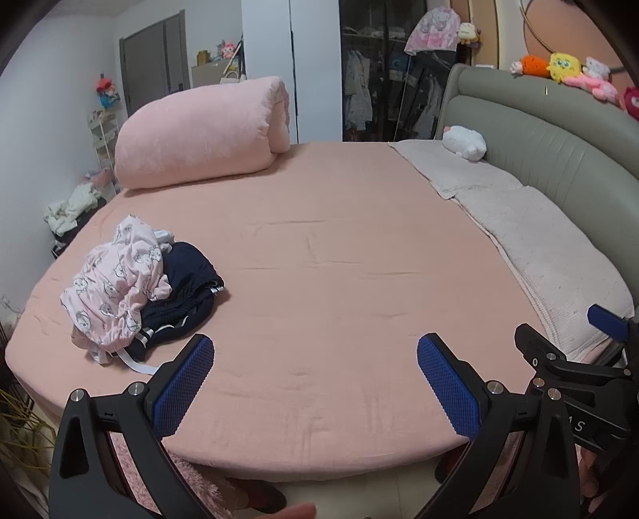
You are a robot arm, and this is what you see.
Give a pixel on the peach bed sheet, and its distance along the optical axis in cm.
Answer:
x=340, y=260, 48.9 cm
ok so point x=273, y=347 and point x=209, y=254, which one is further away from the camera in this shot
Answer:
point x=209, y=254
